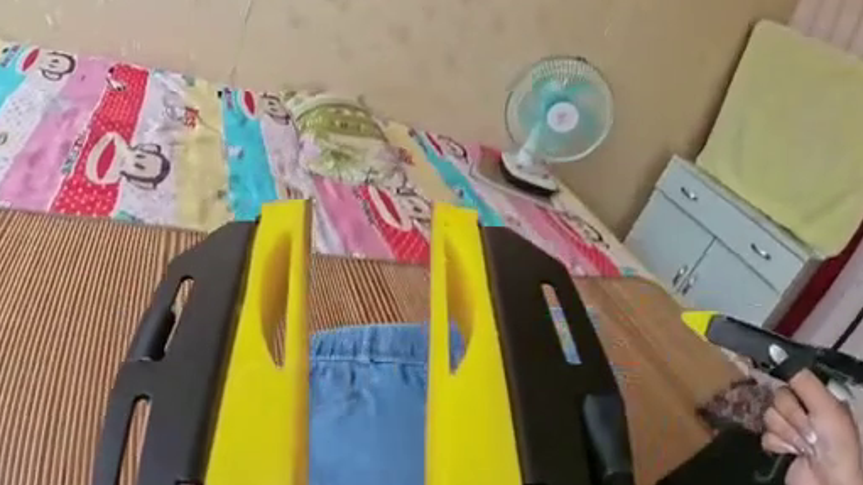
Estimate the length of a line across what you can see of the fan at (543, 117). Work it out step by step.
Physical size ≈ 35.8 cm
Edge pixels: (514, 90), (585, 156)
Size in the image = sqrt((585 - 514)^2 + (156 - 90)^2) = 97 px
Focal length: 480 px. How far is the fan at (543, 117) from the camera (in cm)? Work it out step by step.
Distance from the camera = focal length * physical size / size in the image = 480 * 35.8 / 97 = 177.2 cm
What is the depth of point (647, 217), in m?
2.377
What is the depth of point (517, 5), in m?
1.696
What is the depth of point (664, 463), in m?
0.784
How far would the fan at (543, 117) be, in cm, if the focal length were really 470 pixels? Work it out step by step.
Distance from the camera = focal length * physical size / size in the image = 470 * 35.8 / 97 = 173.5 cm
